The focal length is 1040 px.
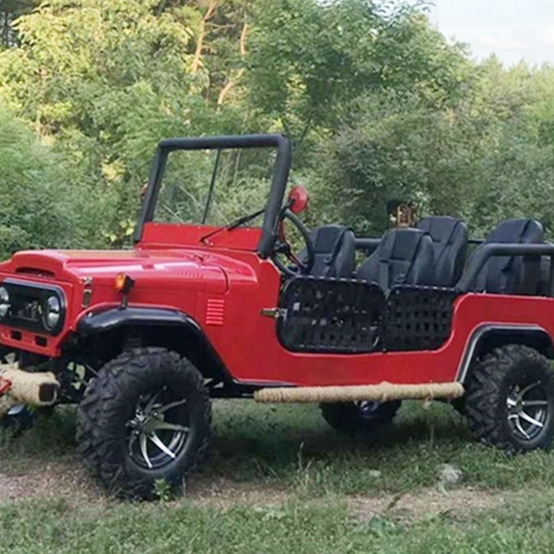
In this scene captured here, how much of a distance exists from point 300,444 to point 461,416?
3.98 ft

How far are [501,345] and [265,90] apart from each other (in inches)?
414

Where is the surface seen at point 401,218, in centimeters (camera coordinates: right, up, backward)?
(128, 60, -1075)

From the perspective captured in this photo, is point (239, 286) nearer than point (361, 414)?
Yes

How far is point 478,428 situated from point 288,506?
6.53 feet

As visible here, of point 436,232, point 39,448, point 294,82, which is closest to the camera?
point 39,448

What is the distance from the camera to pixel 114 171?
53.8 feet

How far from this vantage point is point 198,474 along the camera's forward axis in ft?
18.9

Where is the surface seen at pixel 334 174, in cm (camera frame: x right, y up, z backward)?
(66, 118, -1200)

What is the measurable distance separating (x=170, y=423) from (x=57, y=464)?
845 mm

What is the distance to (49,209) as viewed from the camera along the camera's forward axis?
460 inches

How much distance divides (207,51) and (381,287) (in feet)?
70.2

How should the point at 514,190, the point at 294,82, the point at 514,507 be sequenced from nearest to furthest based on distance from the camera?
the point at 514,507 < the point at 514,190 < the point at 294,82

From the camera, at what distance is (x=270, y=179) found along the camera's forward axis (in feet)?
19.1

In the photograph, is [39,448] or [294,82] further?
[294,82]

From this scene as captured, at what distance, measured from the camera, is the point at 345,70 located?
1591 centimetres

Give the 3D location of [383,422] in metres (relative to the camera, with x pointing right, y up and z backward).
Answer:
(0.75, -1.03, -7.39)

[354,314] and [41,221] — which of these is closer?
[354,314]

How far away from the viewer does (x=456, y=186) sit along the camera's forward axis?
12.1 m

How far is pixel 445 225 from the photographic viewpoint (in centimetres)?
711

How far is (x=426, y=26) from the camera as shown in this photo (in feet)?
56.9

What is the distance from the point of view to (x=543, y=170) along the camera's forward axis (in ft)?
38.1

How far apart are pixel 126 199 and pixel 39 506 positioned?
9.59 meters
